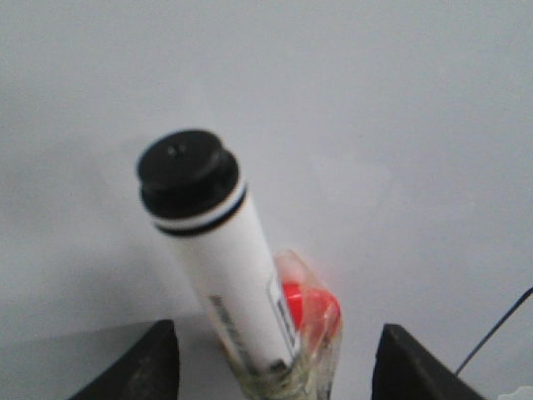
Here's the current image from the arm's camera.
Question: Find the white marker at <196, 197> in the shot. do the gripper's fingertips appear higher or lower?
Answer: lower

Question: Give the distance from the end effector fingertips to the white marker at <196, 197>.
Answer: about 6.2 centimeters

